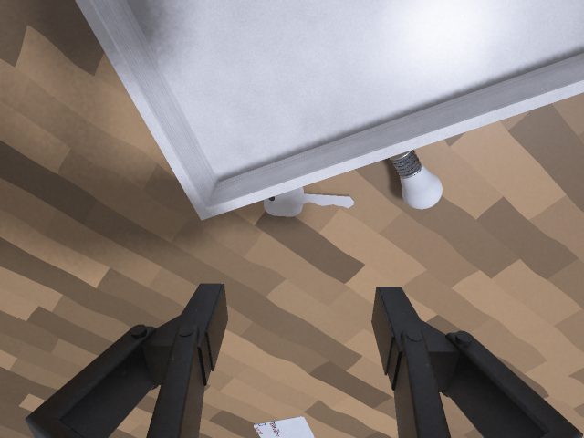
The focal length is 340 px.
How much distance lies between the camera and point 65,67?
18.4 cm

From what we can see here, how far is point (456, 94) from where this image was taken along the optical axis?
0.186m

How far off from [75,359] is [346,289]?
24.7 centimetres

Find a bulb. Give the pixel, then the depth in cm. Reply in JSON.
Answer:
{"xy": [416, 181], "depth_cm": 19.3}

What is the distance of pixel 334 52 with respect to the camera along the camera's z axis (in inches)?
6.95

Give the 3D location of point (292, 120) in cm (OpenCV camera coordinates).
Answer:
(0.0, -5.6, 19.4)

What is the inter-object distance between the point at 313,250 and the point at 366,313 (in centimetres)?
7.4

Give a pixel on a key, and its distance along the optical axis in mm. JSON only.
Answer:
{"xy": [299, 198], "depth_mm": 217}

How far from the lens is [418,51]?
0.176 metres

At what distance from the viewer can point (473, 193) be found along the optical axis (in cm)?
21.8

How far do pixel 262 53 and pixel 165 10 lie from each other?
0.167ft

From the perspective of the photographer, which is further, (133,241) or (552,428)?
(133,241)

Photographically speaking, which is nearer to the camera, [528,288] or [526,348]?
[528,288]

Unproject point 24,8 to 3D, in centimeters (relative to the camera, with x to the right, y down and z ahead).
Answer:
(-13.5, -10.6, 17.1)

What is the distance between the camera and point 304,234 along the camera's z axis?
0.769ft

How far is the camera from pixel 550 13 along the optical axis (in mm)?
167

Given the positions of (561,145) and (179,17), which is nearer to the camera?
(179,17)

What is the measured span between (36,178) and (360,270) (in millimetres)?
224

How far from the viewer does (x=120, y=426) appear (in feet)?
1.149
